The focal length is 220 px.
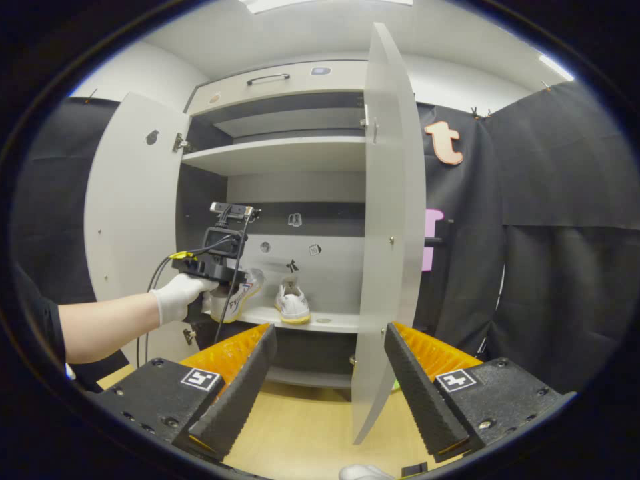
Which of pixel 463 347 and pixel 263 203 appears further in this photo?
pixel 463 347

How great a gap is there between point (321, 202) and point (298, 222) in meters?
0.107

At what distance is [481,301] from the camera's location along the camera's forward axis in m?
0.820

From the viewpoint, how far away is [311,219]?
0.698 metres

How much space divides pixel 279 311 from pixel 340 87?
63.8 cm

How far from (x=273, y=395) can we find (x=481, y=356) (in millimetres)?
1159

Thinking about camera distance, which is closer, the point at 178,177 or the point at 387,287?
the point at 387,287

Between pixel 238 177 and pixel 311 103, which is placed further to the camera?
pixel 238 177

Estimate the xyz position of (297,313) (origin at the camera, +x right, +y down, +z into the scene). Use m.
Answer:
(-0.048, 0.173, 0.420)

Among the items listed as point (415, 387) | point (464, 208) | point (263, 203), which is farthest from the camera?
point (464, 208)

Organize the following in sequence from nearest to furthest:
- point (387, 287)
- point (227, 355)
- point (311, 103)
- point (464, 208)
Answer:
point (227, 355)
point (387, 287)
point (311, 103)
point (464, 208)

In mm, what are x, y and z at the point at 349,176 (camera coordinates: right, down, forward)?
(94, -237, 670)

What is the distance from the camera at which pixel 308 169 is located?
0.647 meters

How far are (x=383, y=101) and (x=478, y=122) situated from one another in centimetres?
117.0

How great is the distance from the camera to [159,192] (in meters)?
0.387

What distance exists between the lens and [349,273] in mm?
688

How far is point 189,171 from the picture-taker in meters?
0.489

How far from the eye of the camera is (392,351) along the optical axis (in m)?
0.119

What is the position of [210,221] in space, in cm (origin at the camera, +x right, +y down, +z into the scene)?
(-35.7, -7.1, 63.0)

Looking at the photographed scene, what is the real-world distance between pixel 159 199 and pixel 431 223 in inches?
39.61

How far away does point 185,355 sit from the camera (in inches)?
16.74

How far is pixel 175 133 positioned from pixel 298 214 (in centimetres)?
48.6

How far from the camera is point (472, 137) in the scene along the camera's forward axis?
0.798 meters
